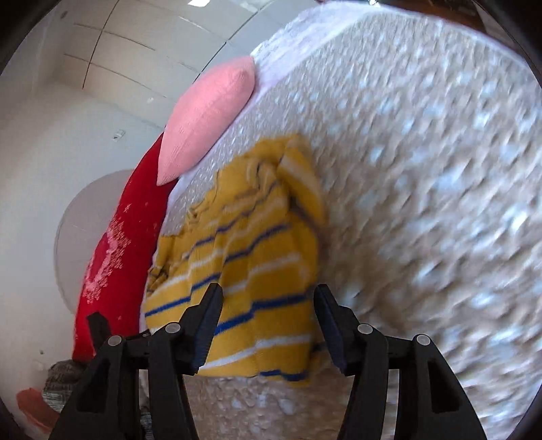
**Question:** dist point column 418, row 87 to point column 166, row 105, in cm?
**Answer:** 248

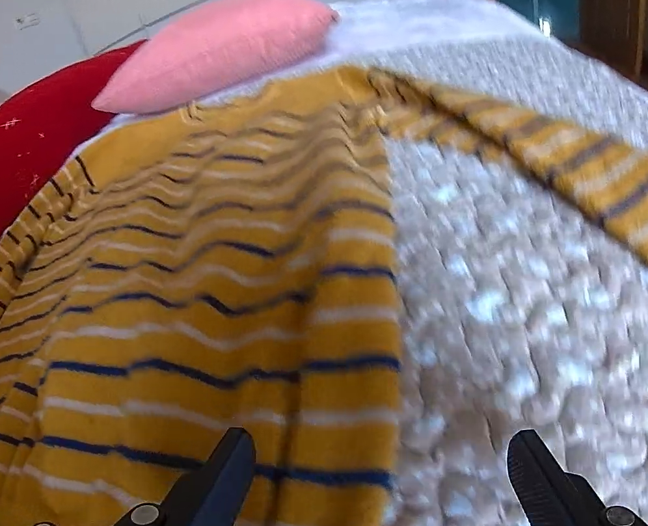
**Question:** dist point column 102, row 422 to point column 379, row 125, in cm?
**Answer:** 28

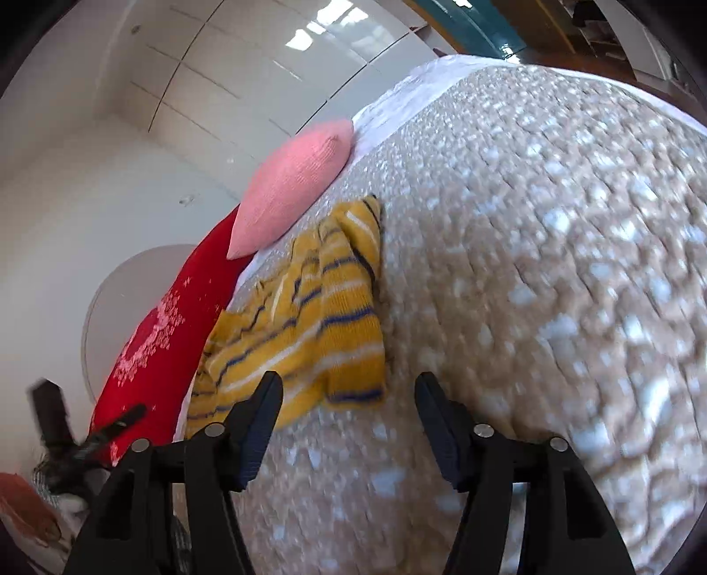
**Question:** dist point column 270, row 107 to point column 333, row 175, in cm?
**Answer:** 183

